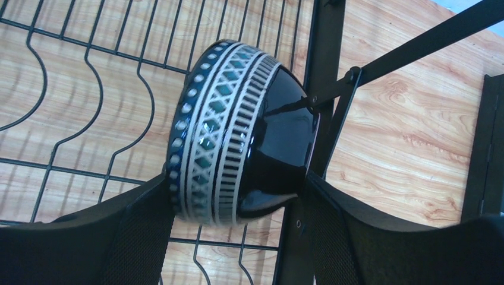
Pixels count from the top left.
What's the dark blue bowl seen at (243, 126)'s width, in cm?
6.4 cm
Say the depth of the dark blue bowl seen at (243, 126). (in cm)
10.0 cm
